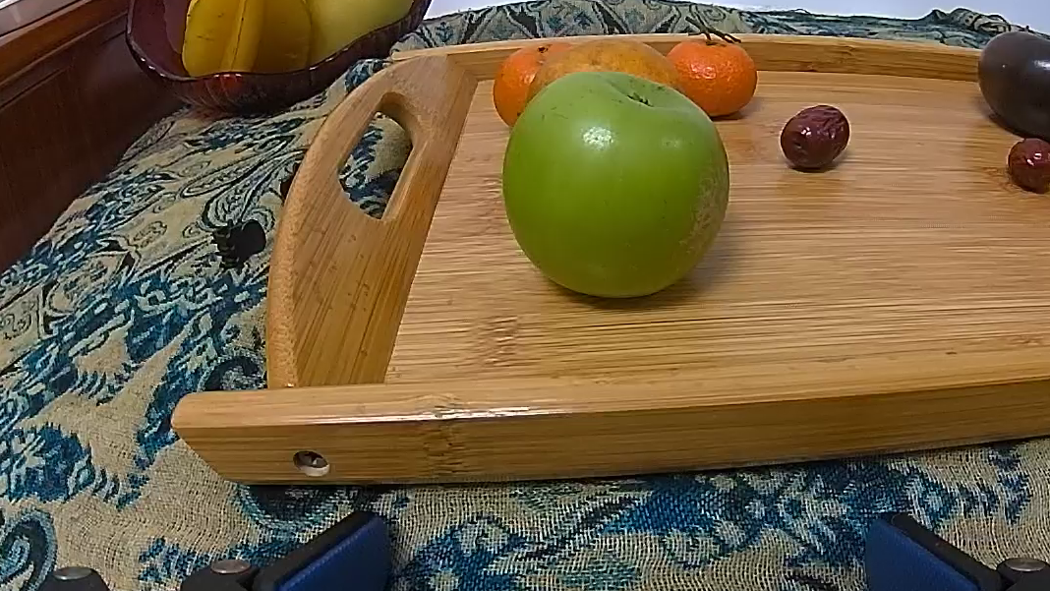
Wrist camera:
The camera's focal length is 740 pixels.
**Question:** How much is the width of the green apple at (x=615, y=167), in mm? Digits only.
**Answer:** 58

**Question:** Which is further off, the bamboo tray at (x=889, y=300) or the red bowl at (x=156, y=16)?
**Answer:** red bowl

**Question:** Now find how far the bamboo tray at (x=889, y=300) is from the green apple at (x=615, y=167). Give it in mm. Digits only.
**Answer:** 90

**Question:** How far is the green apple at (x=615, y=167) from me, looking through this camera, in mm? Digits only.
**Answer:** 171

